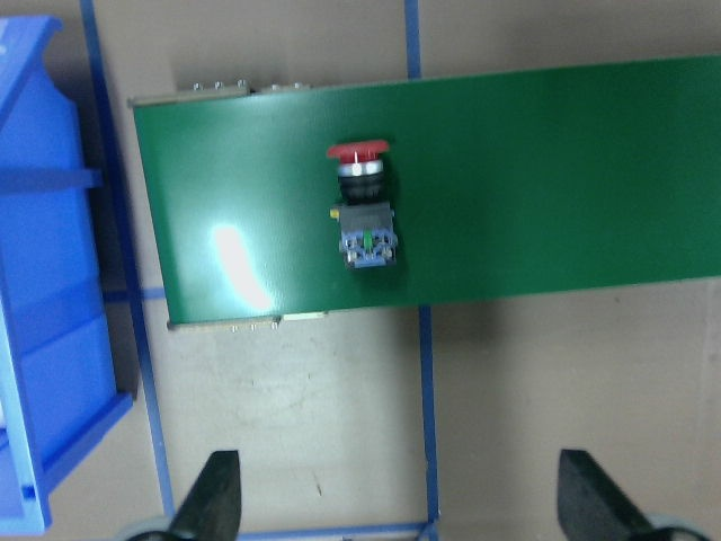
Relative to the camera, the surface at x=78, y=35 sits at a depth of 391 mm.
Relative to the camera, the surface at x=433, y=282 sits at a depth of 362 mm.
Relative to the camera, the surface at x=63, y=29 sits at a depth of 391 mm.
Relative to the camera, the surface at x=208, y=522 sits at a depth of 116 mm.
